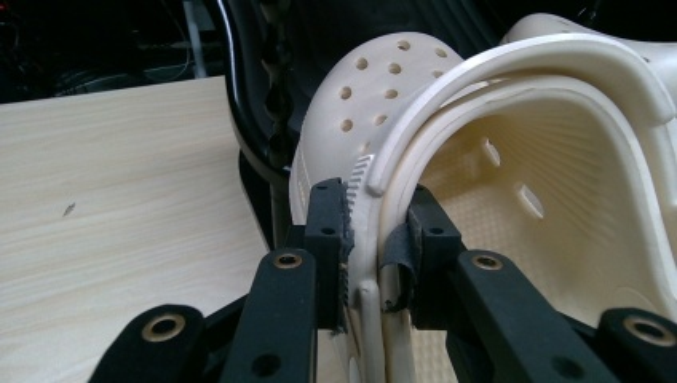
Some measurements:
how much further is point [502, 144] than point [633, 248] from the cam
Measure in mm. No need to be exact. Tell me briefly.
57 millimeters, approximately.

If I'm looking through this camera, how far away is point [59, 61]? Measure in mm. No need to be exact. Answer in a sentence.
I'd estimate 1533 millimeters.

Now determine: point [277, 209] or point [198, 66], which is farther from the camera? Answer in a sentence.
Point [198, 66] is farther.

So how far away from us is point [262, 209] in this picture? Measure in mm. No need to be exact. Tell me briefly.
Close to 320 millimeters.

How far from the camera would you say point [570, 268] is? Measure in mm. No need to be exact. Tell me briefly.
Around 151 millimeters.

